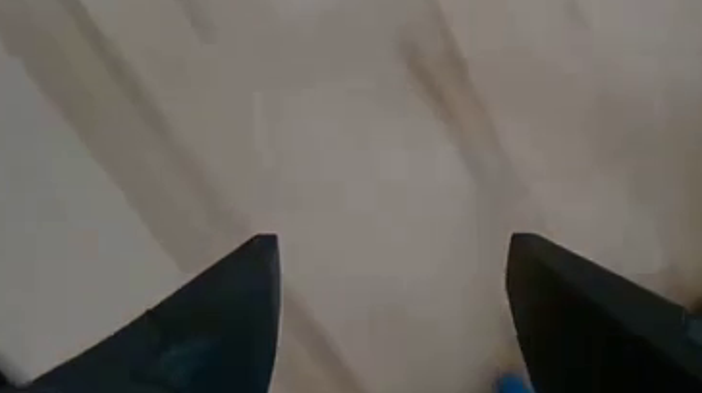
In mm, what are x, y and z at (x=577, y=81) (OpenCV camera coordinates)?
(84, -43, 231)

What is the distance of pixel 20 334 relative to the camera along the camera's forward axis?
0.693ft

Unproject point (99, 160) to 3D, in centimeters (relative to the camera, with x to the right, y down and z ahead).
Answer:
(-7.9, -1.1, 19.6)

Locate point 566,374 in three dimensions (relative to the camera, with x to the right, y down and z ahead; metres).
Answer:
(0.030, 0.025, 0.089)

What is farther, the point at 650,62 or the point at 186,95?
the point at 650,62

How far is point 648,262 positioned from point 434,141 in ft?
0.392

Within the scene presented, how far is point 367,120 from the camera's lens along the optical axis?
0.704 feet

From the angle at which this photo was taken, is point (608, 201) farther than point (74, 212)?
Yes

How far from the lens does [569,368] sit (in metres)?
0.089

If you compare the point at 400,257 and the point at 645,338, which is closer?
the point at 645,338

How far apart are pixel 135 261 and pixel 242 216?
1.51 inches

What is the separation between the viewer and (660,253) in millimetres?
272

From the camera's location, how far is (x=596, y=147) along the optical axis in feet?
0.801

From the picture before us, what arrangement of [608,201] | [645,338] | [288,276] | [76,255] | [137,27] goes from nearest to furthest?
[645,338] → [137,27] → [76,255] → [288,276] → [608,201]

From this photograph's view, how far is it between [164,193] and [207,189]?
0.045 feet

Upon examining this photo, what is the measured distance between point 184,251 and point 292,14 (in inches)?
3.45

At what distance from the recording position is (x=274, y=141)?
0.686 ft

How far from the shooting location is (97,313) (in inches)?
8.49

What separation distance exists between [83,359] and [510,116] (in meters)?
0.191

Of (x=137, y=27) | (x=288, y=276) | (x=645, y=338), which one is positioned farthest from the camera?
(x=288, y=276)

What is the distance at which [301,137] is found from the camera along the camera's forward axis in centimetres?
21.1

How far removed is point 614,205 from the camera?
0.842 ft

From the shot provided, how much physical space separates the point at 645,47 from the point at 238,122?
0.154 m
